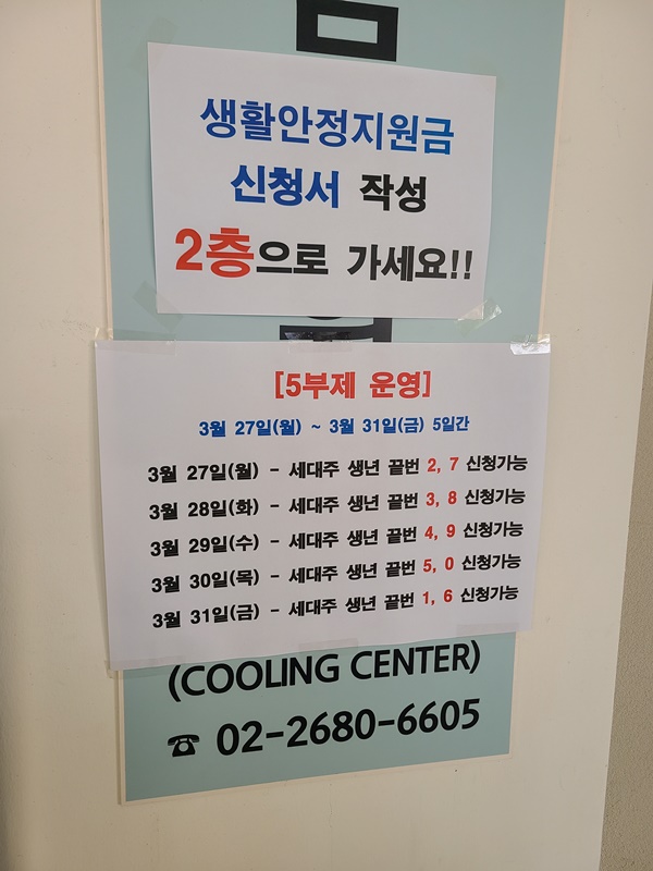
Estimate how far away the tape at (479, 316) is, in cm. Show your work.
Opposite edges: (461, 330), (497, 304)
Real size ~ 4.2 cm
Size in the image = sqrt((497 - 461)**2 + (330 - 304)**2) = 44 px
Focal length ~ 650 px
Depth = focal length * real size / size in the image = 650 * 4.2 / 44 = 62.0 cm
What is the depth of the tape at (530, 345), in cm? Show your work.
Opposite edges: (510, 347), (550, 344)
Real size ~ 3.9 cm
Size in the image = sqrt((550 - 510)**2 + (347 - 344)**2) = 40 px
Depth = focal length * real size / size in the image = 650 * 3.9 / 40 = 63.4 cm
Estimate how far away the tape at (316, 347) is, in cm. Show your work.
Opposite edges: (280, 343), (361, 342)
Real size ~ 7.2 cm
Size in the image = sqrt((361 - 280)**2 + (343 - 342)**2) = 81 px
Depth = focal length * real size / size in the image = 650 * 7.2 / 81 = 57.8 cm
